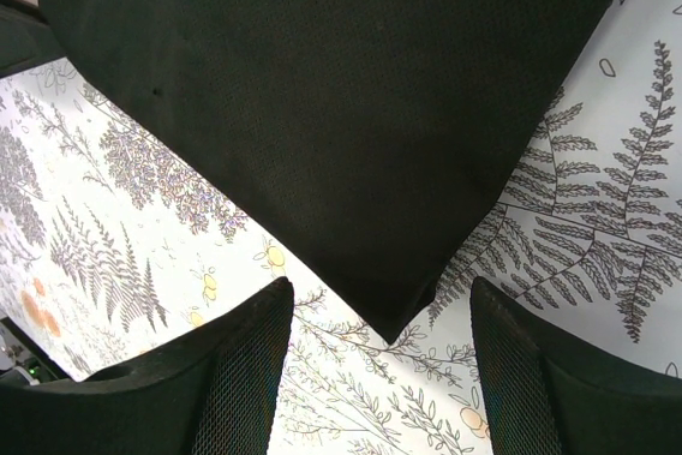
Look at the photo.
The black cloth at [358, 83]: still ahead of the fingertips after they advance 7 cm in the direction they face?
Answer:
No
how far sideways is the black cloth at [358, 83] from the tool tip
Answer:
From here, 0.7 cm to the left.
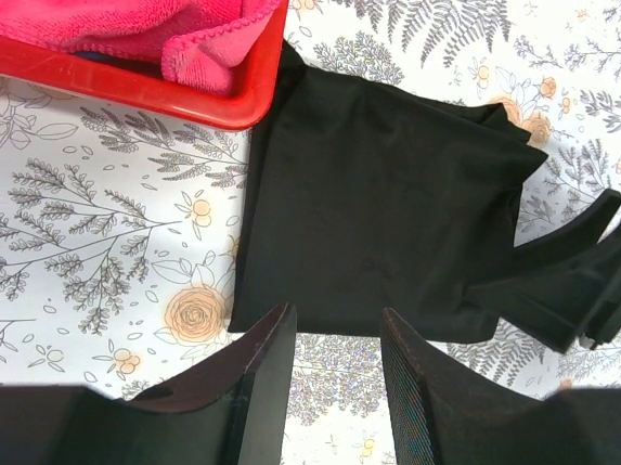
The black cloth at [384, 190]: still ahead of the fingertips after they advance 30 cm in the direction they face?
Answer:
No
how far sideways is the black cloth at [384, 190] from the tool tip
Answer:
From here, 3.5 cm to the right.
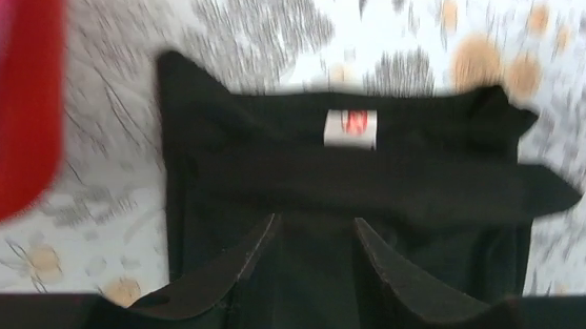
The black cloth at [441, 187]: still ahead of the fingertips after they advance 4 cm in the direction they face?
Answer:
Yes
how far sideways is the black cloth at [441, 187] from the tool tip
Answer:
From here, 7.1 cm to the right.
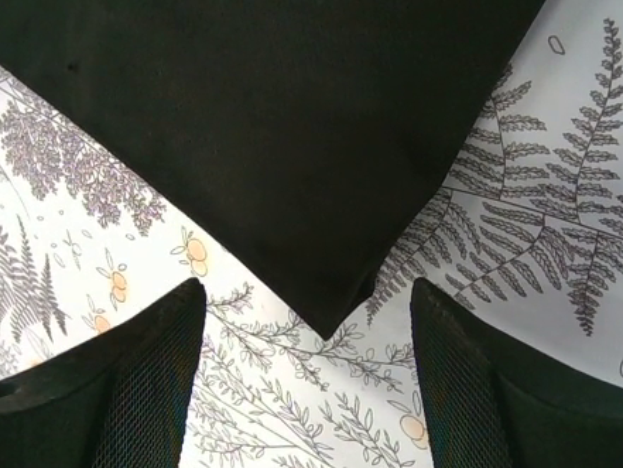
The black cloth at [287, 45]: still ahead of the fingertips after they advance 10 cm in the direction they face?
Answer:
No
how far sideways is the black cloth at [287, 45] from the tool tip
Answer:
From here, 0.6 cm to the left.
